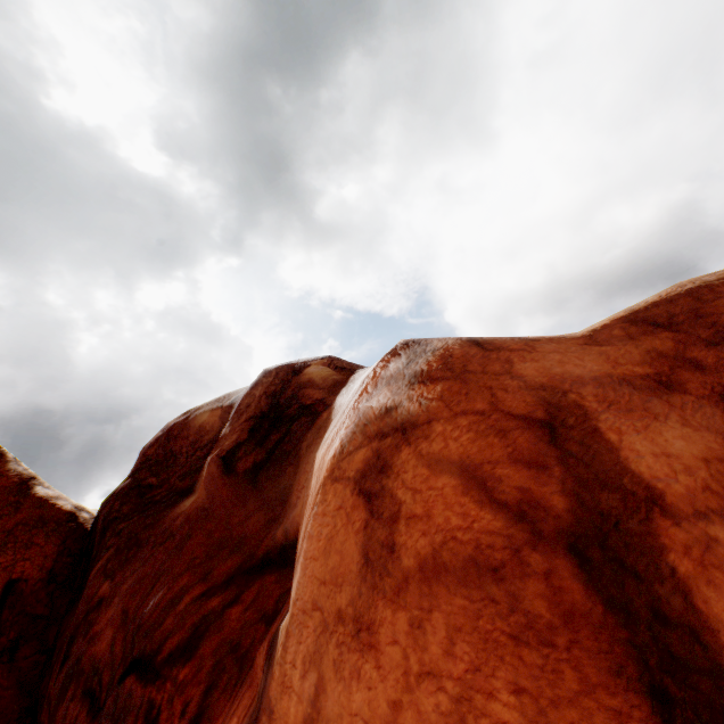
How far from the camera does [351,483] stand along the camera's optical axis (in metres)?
3.57

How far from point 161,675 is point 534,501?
16.8 feet

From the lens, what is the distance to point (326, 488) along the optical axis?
12.3ft

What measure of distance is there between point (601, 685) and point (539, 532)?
0.74m

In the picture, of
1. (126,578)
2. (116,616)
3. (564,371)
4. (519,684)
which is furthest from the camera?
(126,578)

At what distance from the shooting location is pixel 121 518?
10185 millimetres

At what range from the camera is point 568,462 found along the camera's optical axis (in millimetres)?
2651

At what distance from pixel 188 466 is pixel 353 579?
8820 millimetres

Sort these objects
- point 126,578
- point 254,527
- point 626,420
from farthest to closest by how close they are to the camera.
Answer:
point 126,578
point 254,527
point 626,420

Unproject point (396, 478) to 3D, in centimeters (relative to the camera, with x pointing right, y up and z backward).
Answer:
(31, -106, -326)

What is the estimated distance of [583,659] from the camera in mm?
1880

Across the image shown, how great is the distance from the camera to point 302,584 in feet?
11.0

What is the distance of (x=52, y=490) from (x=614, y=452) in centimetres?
1512

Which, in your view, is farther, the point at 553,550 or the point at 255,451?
the point at 255,451

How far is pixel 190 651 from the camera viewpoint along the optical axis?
4502 mm

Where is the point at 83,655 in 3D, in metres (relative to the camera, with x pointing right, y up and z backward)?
(-5.09, -5.38, -6.65)

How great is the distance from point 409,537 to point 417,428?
993 mm

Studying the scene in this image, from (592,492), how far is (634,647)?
87 centimetres

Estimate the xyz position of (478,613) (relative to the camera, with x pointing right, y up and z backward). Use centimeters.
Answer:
(73, -159, -229)

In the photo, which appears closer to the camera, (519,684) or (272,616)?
(519,684)

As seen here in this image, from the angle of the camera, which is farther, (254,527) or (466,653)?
(254,527)

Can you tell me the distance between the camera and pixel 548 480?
2591 millimetres

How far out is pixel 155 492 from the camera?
10.3m
